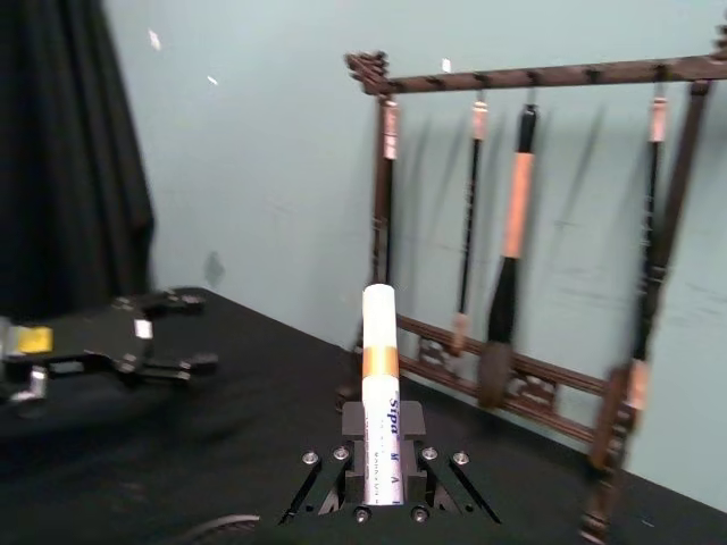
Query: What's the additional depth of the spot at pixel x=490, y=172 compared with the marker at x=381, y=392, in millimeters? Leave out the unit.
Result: 273
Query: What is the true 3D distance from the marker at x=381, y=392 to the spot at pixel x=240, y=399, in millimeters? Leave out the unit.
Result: 395
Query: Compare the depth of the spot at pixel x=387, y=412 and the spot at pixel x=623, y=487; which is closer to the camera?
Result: spot at pixel x=387, y=412
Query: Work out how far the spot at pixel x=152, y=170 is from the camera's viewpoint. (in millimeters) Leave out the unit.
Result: 906
